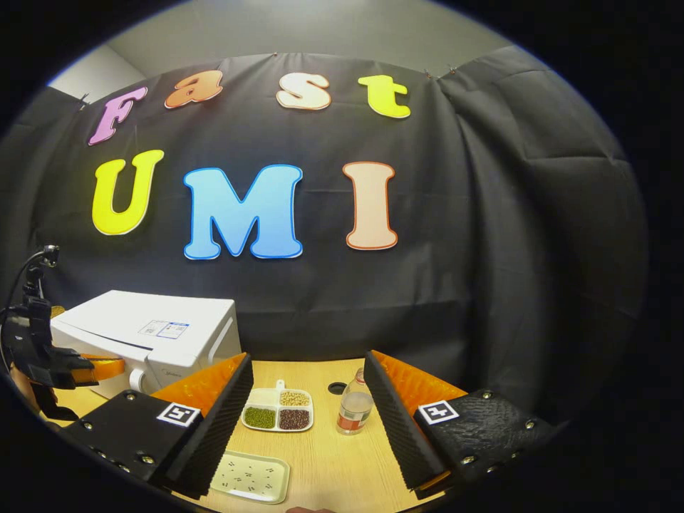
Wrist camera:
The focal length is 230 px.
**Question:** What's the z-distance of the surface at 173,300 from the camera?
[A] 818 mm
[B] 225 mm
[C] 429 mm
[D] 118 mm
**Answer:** [C]

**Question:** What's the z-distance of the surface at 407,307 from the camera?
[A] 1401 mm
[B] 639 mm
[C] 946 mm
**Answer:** [B]

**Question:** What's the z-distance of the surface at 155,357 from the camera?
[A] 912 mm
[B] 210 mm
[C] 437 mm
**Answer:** [B]

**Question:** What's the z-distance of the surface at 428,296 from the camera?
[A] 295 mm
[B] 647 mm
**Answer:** [B]

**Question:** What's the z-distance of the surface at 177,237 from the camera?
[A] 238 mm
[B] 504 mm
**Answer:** [B]

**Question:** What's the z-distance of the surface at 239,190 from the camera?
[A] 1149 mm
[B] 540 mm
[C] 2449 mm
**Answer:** [B]

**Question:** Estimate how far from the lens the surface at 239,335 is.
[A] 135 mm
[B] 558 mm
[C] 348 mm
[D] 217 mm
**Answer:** [B]

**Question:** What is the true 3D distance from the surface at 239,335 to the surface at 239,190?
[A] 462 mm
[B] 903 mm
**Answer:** [A]

